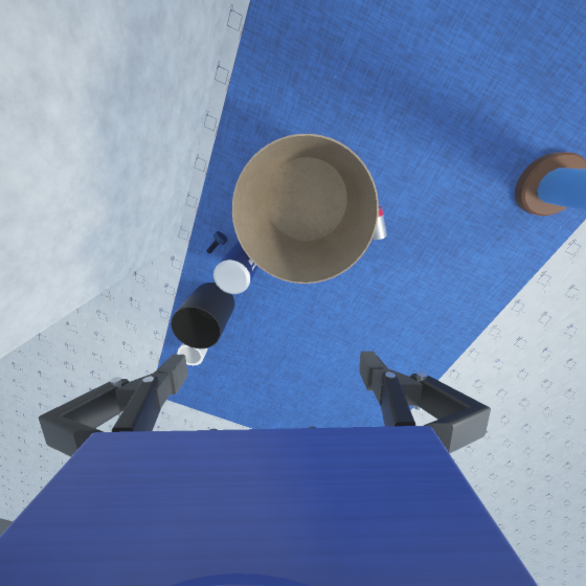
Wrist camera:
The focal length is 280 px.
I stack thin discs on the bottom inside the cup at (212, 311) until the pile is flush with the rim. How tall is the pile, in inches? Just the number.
4
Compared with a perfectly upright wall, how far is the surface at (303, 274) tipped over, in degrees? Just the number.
7
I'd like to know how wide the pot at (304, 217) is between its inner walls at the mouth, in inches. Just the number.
7
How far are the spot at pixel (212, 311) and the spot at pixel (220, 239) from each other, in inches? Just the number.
5
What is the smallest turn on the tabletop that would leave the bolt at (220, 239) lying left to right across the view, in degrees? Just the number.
46
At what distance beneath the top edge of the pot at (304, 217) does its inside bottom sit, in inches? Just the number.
5
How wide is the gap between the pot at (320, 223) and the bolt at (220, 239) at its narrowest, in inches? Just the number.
3
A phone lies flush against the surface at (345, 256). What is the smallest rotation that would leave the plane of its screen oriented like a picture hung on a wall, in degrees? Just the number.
8
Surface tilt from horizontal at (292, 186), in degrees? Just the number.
0
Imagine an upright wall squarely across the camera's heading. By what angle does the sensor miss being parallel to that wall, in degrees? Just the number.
63
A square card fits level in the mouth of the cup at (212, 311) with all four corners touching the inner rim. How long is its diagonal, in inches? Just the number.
3
